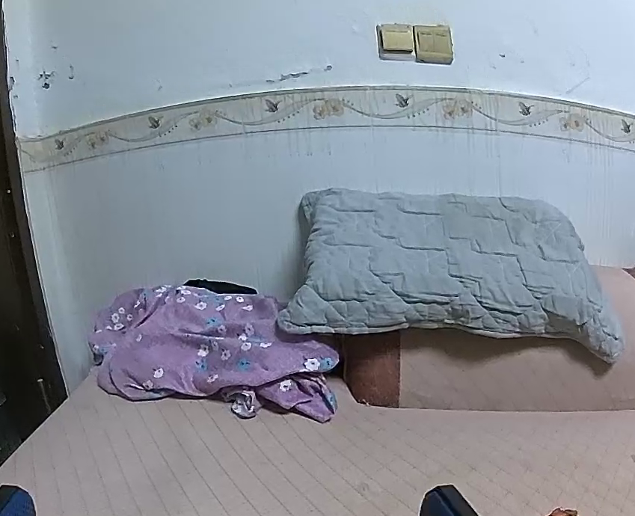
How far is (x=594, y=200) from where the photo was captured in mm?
998

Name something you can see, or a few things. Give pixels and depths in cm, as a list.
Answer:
- crumpled purple flowered garment [211, 352]: 77.8 cm

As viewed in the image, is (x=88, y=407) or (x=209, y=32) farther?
(x=209, y=32)

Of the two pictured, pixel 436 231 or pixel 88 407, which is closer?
pixel 88 407

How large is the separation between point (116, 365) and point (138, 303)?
257 millimetres

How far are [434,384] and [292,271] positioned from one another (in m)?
0.462

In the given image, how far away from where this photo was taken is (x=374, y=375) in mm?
814

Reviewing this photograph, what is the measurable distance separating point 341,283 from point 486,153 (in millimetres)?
526

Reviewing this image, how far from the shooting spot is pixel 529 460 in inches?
24.18

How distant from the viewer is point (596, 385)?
2.490ft

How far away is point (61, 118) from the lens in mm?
1086

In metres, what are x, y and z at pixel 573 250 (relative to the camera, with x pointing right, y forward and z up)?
(0.496, 0.792, 0.039)

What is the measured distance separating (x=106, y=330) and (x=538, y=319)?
912mm

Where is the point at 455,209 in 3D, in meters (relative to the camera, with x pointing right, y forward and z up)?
(0.285, 0.918, 0.107)

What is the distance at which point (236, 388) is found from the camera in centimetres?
72.8

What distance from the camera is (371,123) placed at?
1025 millimetres

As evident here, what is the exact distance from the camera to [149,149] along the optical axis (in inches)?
42.72

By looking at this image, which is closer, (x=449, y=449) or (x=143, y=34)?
(x=449, y=449)
